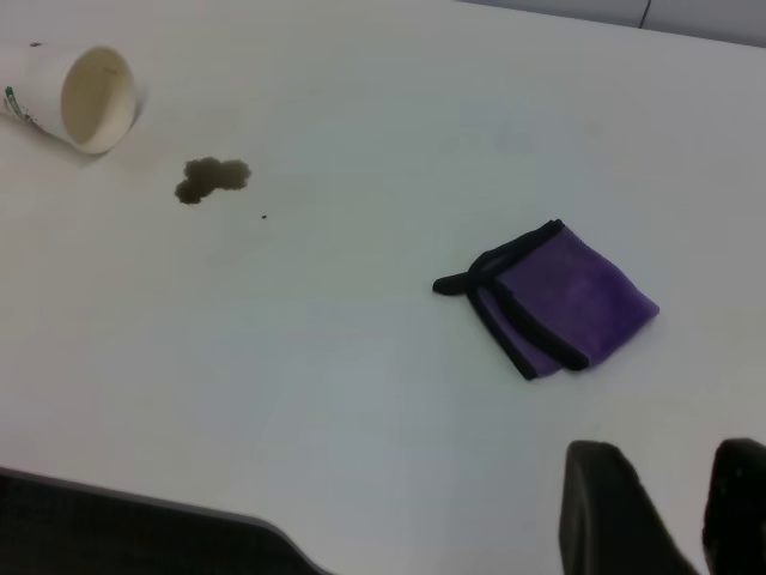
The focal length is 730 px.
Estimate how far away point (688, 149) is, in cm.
64.9
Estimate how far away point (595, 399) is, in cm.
51.4
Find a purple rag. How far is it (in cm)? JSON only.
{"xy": [563, 297], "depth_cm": 54.9}
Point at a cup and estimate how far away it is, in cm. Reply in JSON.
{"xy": [74, 91], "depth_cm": 60.5}
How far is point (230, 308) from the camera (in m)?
0.55
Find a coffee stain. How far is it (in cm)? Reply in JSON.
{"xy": [211, 179], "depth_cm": 62.0}
